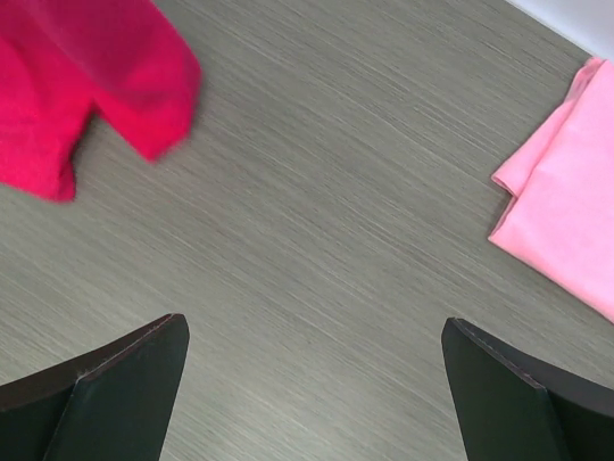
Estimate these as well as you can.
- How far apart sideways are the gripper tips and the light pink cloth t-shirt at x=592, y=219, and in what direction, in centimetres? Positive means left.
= -26.7
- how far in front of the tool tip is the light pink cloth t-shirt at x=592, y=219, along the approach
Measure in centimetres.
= 23.4
